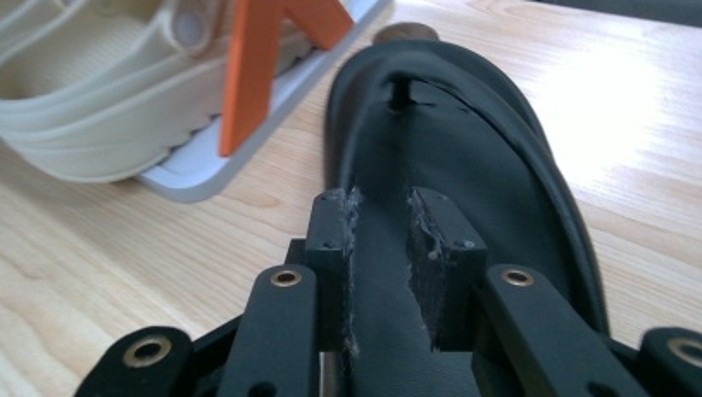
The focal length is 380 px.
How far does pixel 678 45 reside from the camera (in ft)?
0.796

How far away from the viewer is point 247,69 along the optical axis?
0.194m

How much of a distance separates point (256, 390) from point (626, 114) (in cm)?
24.7

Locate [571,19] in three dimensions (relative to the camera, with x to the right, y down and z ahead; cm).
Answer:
(16.1, -13.0, 27.3)

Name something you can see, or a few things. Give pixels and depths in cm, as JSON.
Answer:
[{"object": "table", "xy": [625, 187], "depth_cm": 18.5}]

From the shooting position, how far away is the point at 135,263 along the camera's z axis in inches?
7.43

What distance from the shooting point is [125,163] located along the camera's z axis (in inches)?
7.70

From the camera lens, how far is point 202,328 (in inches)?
6.51

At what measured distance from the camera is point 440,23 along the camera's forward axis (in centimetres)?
28.8

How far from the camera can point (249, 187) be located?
0.210 meters

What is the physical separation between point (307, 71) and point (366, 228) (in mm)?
124

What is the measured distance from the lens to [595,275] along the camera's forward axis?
154 mm

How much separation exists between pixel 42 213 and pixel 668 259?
0.321 metres

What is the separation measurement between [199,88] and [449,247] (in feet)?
0.601

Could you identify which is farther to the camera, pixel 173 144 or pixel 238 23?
pixel 173 144

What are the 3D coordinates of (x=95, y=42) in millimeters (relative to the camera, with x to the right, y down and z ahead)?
(-152, -93, 222)

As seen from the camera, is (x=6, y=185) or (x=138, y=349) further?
(x=6, y=185)

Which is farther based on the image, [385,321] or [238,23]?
[238,23]
